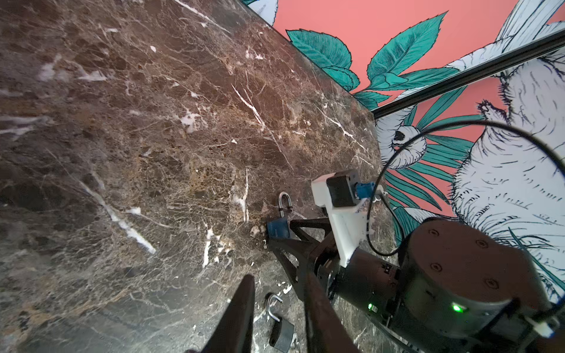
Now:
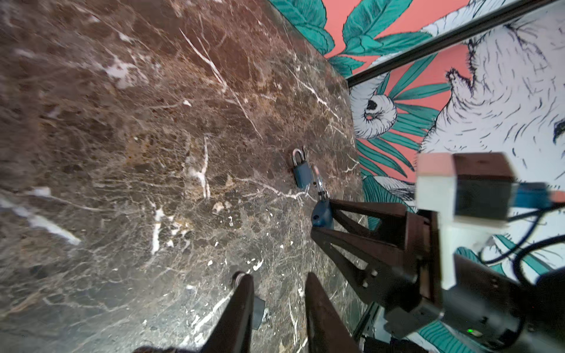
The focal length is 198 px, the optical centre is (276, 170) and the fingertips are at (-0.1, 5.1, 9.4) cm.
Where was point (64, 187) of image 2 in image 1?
[149, 208]
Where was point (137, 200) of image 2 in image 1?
[195, 221]
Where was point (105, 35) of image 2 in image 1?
[182, 94]
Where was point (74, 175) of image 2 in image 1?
[156, 198]
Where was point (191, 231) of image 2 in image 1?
[233, 250]
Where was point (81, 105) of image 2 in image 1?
[164, 146]
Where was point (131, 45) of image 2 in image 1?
[198, 100]
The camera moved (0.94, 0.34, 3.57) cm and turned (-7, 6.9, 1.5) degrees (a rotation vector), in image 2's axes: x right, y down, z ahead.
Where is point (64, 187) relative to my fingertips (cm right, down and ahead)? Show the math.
In image 1: (149, 208)
Lens distortion: small
Corrected for the turn = (149, 208) rotated by (7, -6.9, -1.5) degrees = (116, 189)
Parallax in x = 116 − 64 = 52 px
Pixels from centre = 116 − 276 = -160 px
Depth = (focal length × move right − pixels from centre × move ahead) / parallax = (198 × 0.94 − (-160) × 3.57) / 52 = (186.12 − (-571.2)) / 52 = 757.32 / 52 = 14.6 cm
Right of the camera = (x − centre x) × depth / focal length = (64 − 276) × 14.6 / 198 = -15.6 cm
Down from the camera = (y − centre y) × depth / focal length = (187 − 170) × 14.6 / 198 = 1.3 cm
Offset = (right, down, depth) − fingertips = (-15.6, 1.3, 14.6) − (-0.1, 5.1, 9.4) = (-15.5, -3.8, 5.2) cm
Would the fingertips close on that exact spot? no
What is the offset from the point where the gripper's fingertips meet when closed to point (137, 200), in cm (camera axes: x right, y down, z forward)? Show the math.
In image 1: (195, 221)
Lens distortion: small
Corrected for the turn = (195, 221) rotated by (7, -6.9, -1.5) degrees = (169, 201)
Parallax in x = 169 − 137 = 32 px
Pixels from centre = 169 − 276 = -107 px
Depth = (focal length × move right − pixels from centre × move ahead) / parallax = (198 × 0.94 − (-107) × 3.57) / 32 = (186.12 − (-381.99)) / 32 = 568.11 / 32 = 17.8 cm
Right of the camera = (x − centre x) × depth / focal length = (137 − 276) × 17.8 / 198 = -12.5 cm
Down from the camera = (y − centre y) × depth / focal length = (200 − 170) × 17.8 / 198 = 2.7 cm
Offset = (right, down, depth) − fingertips = (-12.5, 2.7, 17.8) − (-0.1, 5.1, 9.4) = (-12.4, -2.4, 8.4) cm
Would the fingertips close on that exact spot? no
